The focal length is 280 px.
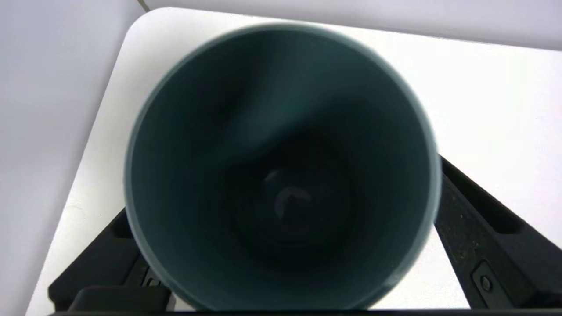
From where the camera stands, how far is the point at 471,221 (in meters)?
0.082

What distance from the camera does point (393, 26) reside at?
19.4 cm

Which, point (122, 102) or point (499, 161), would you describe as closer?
point (499, 161)

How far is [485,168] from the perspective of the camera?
0.168m

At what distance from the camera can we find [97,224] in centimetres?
17.7

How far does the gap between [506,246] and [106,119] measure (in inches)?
8.68

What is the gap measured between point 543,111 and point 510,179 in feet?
0.165

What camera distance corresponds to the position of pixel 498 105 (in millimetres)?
176

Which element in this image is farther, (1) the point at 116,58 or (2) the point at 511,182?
(1) the point at 116,58

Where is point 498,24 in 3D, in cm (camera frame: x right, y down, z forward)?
(13.7, -8.5, 17.7)

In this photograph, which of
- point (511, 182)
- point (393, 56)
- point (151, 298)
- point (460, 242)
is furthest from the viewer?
point (393, 56)

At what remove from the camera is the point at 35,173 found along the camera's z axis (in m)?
0.161

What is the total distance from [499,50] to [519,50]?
0.012 metres

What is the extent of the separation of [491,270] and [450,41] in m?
0.168

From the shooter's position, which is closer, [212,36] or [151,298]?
[151,298]

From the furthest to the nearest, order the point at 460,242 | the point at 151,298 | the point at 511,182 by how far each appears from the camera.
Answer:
1. the point at 511,182
2. the point at 460,242
3. the point at 151,298

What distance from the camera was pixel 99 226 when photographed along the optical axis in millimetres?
176

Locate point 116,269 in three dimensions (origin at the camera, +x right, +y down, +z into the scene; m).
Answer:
(-0.039, 0.026, 0.066)

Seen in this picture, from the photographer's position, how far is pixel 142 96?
0.195 metres

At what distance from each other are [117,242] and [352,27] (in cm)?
19.2

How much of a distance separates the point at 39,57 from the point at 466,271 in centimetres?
21.7

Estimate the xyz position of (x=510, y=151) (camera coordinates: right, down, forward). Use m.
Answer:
(0.139, -0.005, 0.169)

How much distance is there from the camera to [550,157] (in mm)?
167
